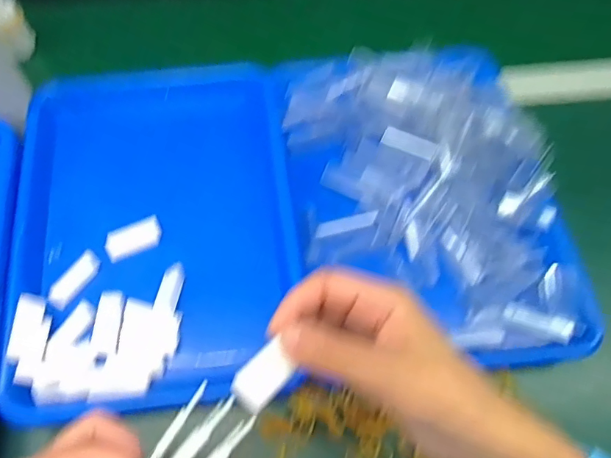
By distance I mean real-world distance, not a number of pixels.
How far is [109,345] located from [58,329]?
0.162 feet

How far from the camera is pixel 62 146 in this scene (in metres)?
0.465

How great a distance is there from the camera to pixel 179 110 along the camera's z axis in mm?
489

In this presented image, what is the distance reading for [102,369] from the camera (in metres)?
0.367

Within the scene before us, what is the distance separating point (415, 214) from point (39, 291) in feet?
1.129

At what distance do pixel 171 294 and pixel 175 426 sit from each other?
6.23 inches

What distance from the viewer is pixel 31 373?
35.2cm

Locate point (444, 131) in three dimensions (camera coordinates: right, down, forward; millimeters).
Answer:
(129, -91, 458)

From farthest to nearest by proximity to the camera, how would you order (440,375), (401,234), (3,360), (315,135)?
(315,135) > (401,234) > (3,360) > (440,375)

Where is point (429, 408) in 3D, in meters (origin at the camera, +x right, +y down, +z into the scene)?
(0.058, 0.085, 0.230)

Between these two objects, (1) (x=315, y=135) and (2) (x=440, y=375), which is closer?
(2) (x=440, y=375)

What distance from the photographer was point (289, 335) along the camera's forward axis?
0.811 feet

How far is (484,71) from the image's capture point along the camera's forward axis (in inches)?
20.58

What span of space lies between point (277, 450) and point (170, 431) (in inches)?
5.72

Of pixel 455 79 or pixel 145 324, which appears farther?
pixel 455 79

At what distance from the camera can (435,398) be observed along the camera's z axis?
0.230m

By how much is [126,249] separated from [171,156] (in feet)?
0.371

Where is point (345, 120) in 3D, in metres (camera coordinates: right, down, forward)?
(0.040, -0.111, 0.490)

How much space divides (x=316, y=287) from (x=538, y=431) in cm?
12.9

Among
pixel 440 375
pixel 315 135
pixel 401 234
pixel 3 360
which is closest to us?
pixel 440 375

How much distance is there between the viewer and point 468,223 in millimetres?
438

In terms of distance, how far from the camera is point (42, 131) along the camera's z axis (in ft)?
1.504
